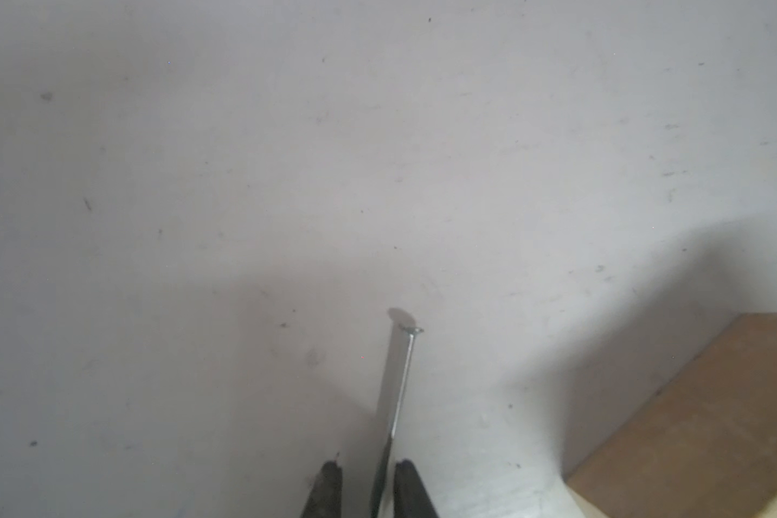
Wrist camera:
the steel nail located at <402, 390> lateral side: right
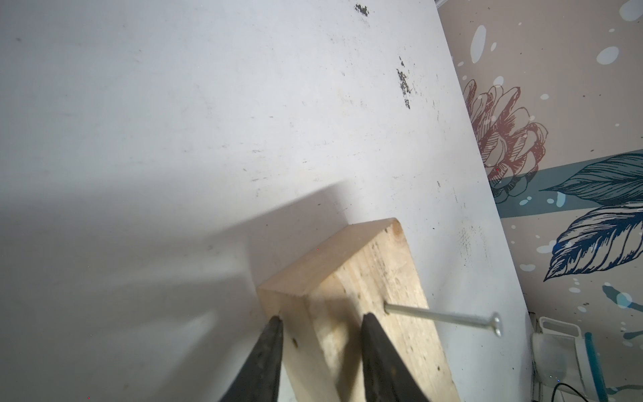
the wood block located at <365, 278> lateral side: right
